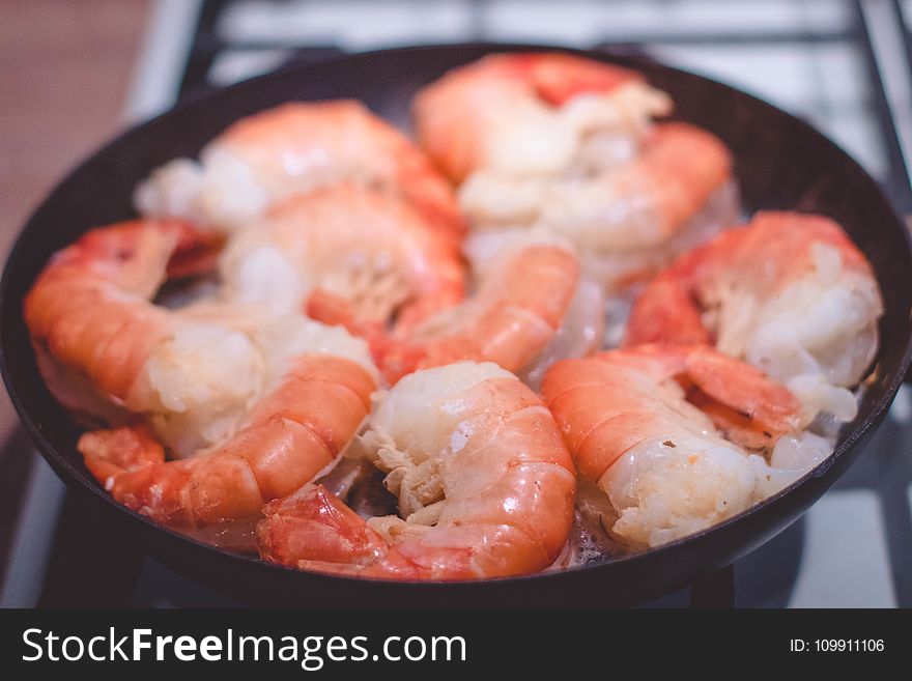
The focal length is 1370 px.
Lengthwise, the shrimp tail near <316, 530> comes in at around 3.4 centimeters.
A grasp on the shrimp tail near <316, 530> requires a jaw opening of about 2.0 centimeters.
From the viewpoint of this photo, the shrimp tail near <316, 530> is 36.5 centimeters away.
